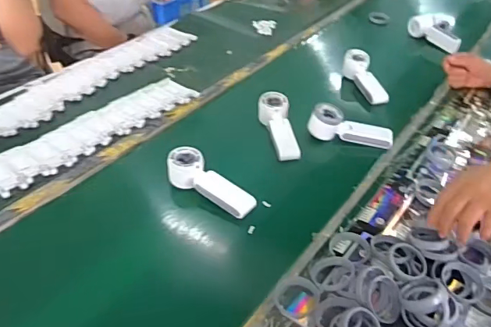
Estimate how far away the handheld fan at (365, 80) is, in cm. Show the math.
Edge pixels: (348, 49), (375, 105)
Physical size ≈ 14.6 cm
Apparent size = √((375 - 348)² + (105 - 49)²) = 62 px
Focal length ≈ 440 px
Depth = focal length · physical size / apparent size = 440 · 14.6 / 62 = 103.6 cm
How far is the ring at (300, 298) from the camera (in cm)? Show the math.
Edge pixels: (274, 298), (319, 298)
Physical size ≈ 6.0 cm
Apparent size = 319 - 274 = 45 px
Depth = focal length · physical size / apparent size = 440 · 6.0 / 45 = 58.7 cm
